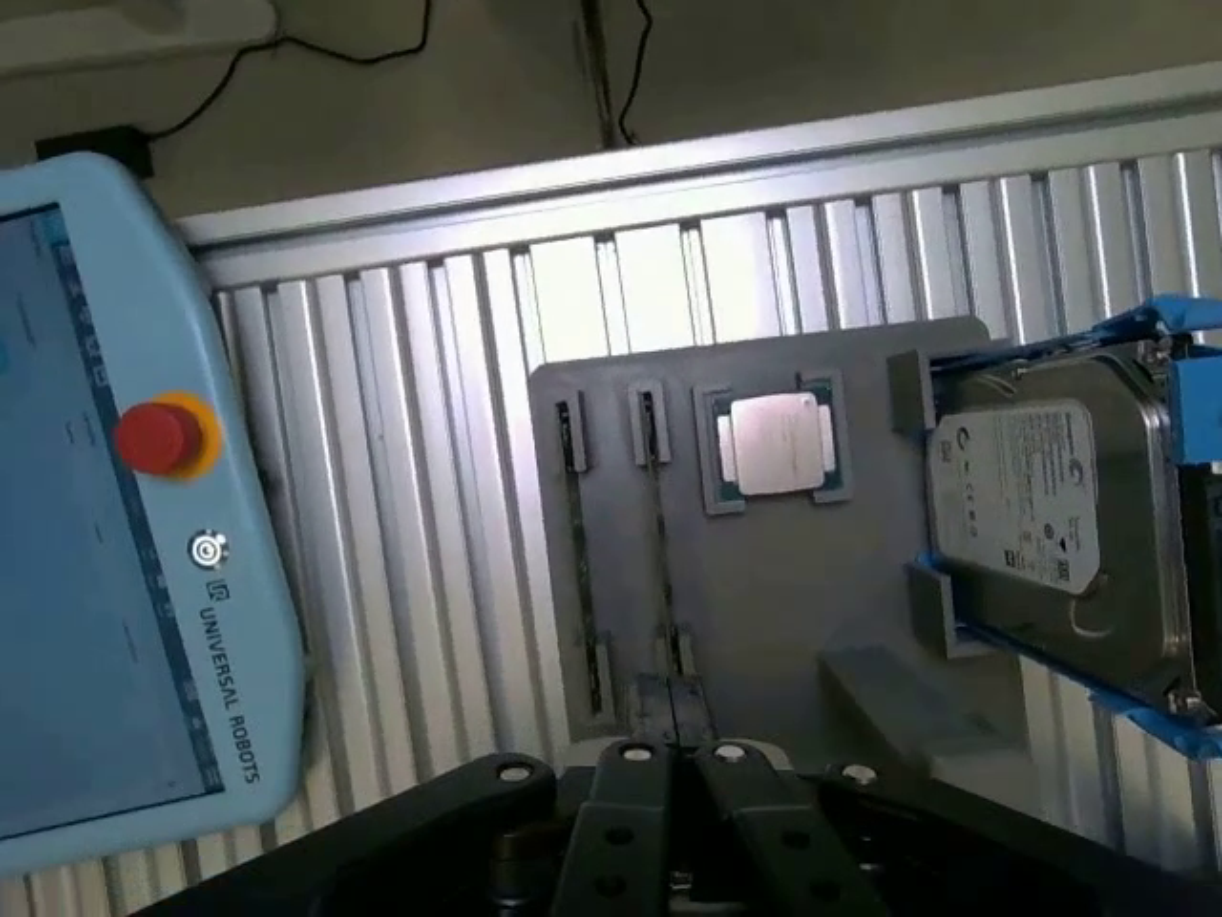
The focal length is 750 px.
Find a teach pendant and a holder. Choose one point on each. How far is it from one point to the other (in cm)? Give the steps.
Teach pendant: pixel (115, 537), depth ~ 32.1 cm
Holder: pixel (764, 593), depth ~ 34.0 cm
Offset across the image ~ 28.5 cm
Depth offset = 34.0 - 32.1 = 1.9 cm
Distance = sqrt(offset across the image**2 + depth offset**2) = sqrt(28.5**2 + 1.9**2) = 28.6 cm
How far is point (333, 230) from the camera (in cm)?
35.5
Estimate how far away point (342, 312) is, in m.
0.348
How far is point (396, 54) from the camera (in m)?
1.182
